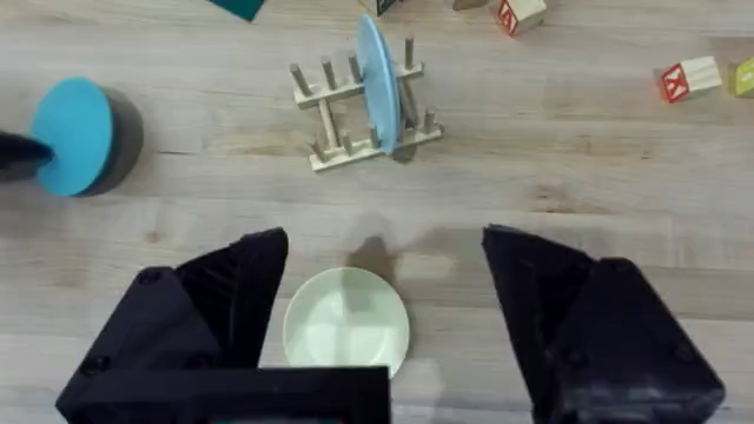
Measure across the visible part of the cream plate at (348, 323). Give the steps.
Physical size ≈ 11.4 cm
Edge pixels: (285, 312), (409, 327)
Size in the image = √((409 - 285)² + (327 - 312)²) = 125 px
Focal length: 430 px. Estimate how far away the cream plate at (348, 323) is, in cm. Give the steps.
Distance from the camera = focal length · physical size / size in the image = 430 · 11.4 / 125 = 39.2 cm
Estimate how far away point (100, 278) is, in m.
0.413
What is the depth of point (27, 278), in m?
0.415
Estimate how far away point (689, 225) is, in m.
0.398
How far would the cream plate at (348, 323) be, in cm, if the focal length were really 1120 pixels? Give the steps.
Distance from the camera = focal length · physical size / size in the image = 1120 · 11.4 / 125 = 102.1 cm
